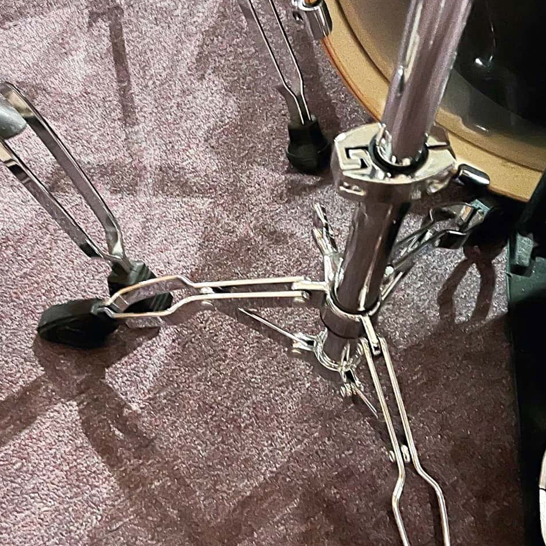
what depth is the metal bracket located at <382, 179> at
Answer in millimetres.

521

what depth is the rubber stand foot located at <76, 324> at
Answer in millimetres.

768

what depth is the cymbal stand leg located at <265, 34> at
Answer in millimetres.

890

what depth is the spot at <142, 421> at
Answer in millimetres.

760

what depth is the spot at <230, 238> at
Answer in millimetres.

860

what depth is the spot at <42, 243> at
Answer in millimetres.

848

